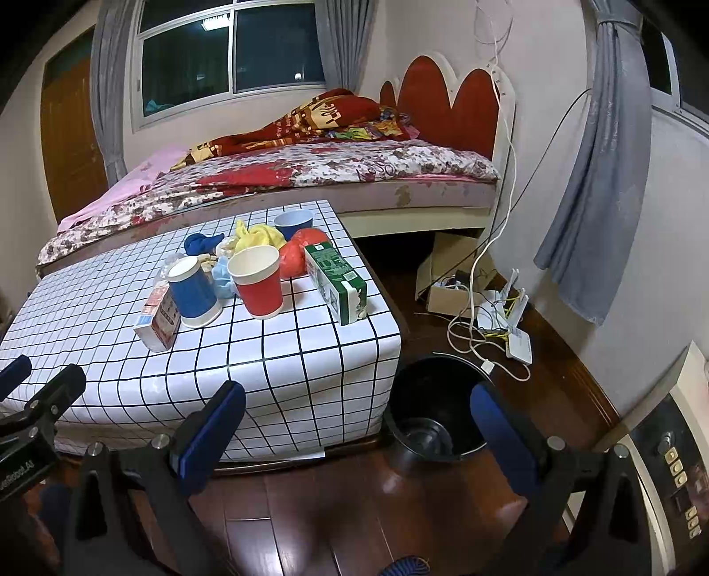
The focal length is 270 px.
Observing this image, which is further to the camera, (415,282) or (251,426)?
(415,282)

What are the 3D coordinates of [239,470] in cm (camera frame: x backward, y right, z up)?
(-48.6, -26.2, -37.0)

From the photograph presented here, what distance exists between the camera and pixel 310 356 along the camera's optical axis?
308 mm

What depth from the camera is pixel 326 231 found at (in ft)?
1.805

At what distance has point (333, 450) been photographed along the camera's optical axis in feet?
1.742

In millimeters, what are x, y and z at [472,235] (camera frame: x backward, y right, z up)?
(-1097, 508, 310)

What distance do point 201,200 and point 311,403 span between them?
66.3 cm

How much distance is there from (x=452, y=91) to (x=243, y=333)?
4.501 feet

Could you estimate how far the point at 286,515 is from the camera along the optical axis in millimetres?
472

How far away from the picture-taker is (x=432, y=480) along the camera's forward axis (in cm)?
54.2

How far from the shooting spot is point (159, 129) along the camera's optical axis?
1.368 metres

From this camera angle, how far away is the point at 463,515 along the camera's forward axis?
46.4 cm

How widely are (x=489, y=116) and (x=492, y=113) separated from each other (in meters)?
0.022

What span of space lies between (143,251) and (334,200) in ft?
1.894

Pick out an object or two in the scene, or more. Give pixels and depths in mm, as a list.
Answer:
- red cup [259, 284]: 309 mm
- green carton [339, 284]: 318 mm
- router [516, 330]: 865 mm
- bin [437, 412]: 649 mm
- upturned blue cup [193, 290]: 313 mm
- small carton [160, 317]: 297 mm

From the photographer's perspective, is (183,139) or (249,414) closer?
(249,414)

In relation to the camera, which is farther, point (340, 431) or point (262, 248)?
point (340, 431)

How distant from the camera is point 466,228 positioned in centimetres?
108.2
